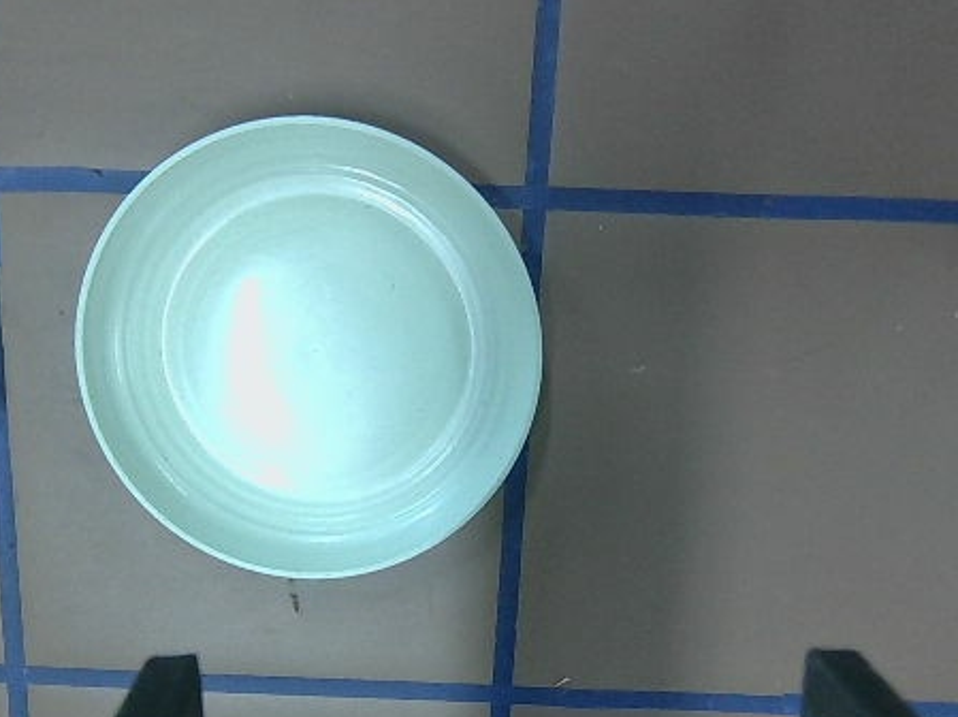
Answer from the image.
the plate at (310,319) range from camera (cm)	44
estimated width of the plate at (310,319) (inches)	8
